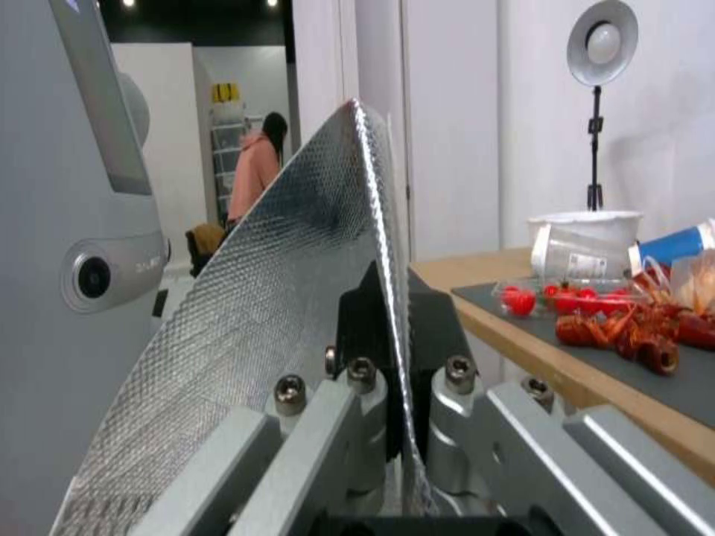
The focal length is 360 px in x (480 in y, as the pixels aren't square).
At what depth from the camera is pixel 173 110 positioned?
3.297m

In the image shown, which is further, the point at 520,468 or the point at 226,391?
the point at 226,391

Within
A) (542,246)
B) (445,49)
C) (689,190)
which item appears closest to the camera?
(542,246)

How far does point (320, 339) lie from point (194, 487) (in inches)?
4.06

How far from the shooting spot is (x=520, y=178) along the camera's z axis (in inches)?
54.92

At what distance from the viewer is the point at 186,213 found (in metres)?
3.418

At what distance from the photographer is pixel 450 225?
1.488m

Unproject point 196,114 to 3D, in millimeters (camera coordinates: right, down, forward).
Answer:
(-1536, -1107, 3367)

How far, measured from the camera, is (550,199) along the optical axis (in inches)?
49.29

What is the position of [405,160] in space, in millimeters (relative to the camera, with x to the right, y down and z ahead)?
(188, -337, 1466)

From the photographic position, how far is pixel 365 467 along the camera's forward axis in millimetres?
91

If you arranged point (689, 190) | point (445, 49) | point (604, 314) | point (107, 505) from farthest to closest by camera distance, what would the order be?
point (445, 49) > point (689, 190) > point (604, 314) > point (107, 505)

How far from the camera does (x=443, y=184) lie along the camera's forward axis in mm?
1464

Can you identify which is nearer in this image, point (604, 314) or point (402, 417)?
point (402, 417)

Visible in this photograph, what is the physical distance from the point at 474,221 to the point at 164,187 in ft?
9.725

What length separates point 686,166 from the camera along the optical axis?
2.663 feet

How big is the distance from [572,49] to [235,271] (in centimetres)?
86.2

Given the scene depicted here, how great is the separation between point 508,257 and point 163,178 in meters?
3.288

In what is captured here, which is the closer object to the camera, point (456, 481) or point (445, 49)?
point (456, 481)

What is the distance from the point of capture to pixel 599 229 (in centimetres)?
67.5

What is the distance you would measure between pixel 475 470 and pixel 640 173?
1.120m

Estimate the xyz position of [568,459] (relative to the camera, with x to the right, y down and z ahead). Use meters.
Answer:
(0.038, 0.026, 0.066)

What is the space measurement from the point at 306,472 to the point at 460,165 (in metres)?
1.498
